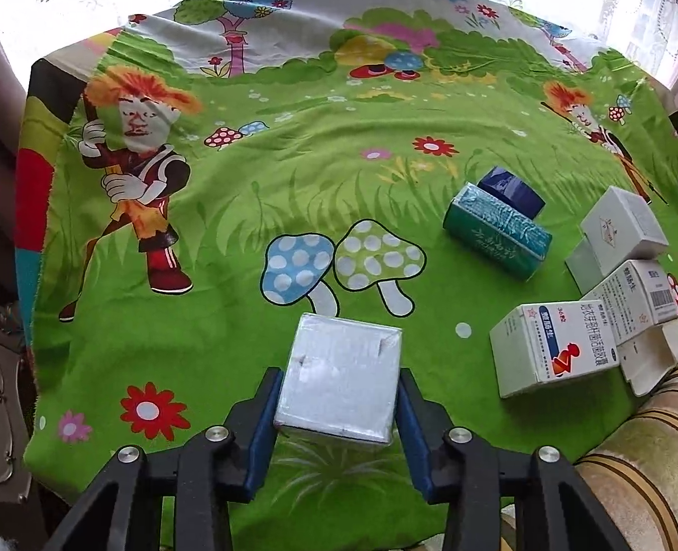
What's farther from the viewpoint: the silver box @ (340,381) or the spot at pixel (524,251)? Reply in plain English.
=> the spot at pixel (524,251)
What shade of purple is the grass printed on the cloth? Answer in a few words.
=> It's green, not purple
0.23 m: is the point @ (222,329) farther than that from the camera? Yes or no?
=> No.
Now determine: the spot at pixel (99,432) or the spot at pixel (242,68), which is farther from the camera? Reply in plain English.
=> The spot at pixel (242,68) is more distant.
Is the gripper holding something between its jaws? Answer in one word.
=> Yes
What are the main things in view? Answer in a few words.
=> Gripper, several small boxes, patterned cloth
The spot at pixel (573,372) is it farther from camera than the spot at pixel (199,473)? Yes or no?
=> Yes.
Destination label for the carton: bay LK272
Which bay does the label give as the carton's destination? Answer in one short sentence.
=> The carton should go to bay LK272.
